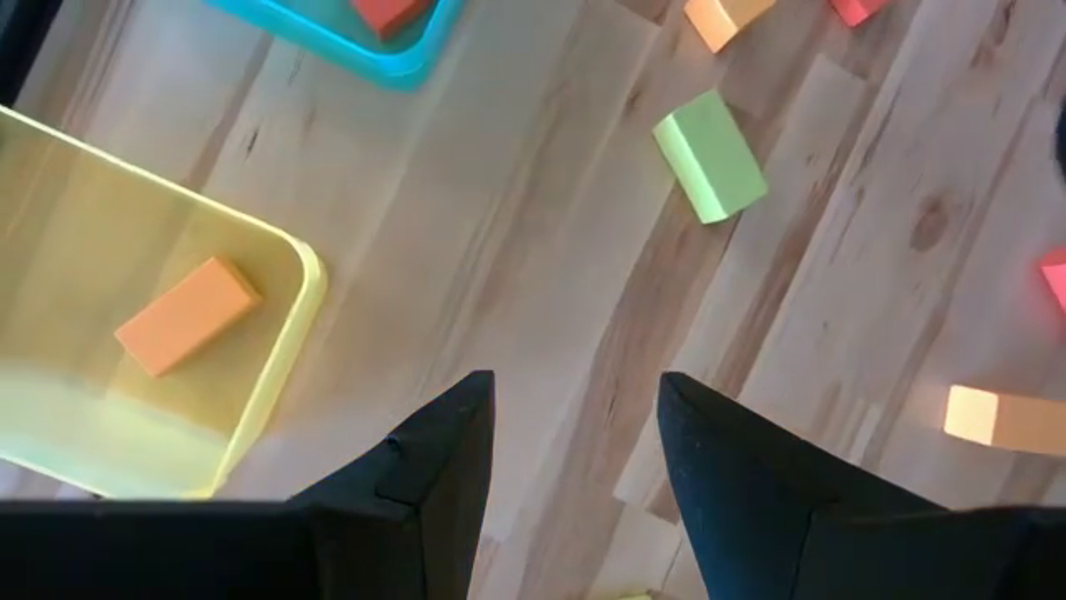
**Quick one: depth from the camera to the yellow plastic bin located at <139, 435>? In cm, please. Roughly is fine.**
approx. 27 cm

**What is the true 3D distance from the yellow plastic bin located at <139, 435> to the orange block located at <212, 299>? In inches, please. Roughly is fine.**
approx. 3 in

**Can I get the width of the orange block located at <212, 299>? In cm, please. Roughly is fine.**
approx. 3 cm

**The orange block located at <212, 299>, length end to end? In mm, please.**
approx. 64 mm

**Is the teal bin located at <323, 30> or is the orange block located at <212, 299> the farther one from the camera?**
the orange block

